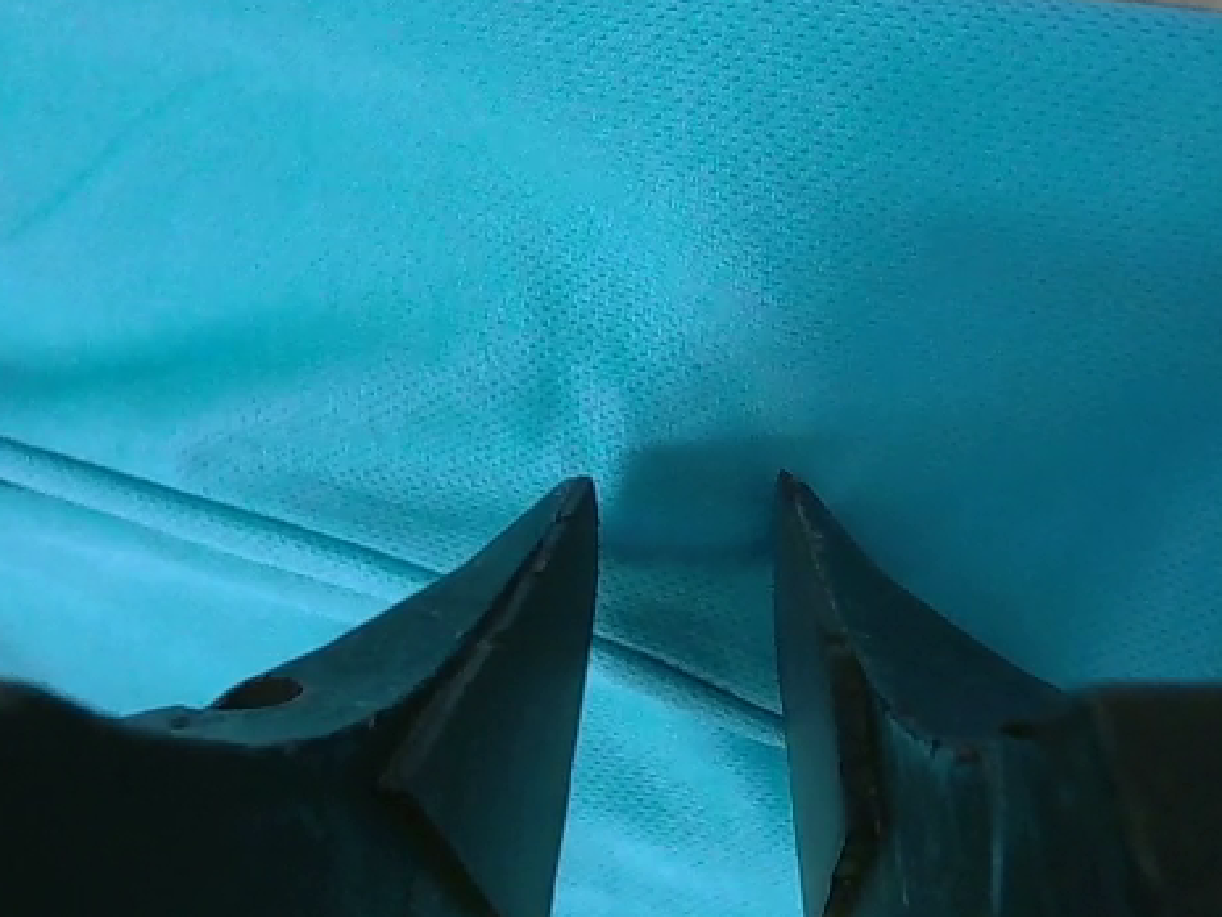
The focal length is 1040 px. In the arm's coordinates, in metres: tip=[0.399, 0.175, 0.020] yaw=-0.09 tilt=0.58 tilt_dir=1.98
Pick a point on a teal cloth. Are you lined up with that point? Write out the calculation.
Teal cloth: pixel (296, 230)
Where the gripper would land: (682, 505)
Gap right in the picture ≈ -0.060 m
Gap up in the picture ≈ 0.037 m
Picture right, in the arm's axes = (cos(yaw), sin(yaw)) = (cos(-0.09), sin(-0.09)) = (0.996, -0.090)
Picture up, in the arm's axes = (-sin(yaw), cos(yaw)) = (0.090, 0.996)
Move = gap right × picture right + gap up × picture up = -0.060 × (0.996, -0.090) + 0.037 × (0.090, 0.996) = (-0.056, 0.042) m
New position = tip + move = (0.399, 0.175) + (-0.056, 0.042) = (0.343, 0.217) m
Length of the move = √((-0.056)² + 0.042²) = 0.070 m
Lined up (within 0.02 m)? 0.070 ≥ 0.02, so no
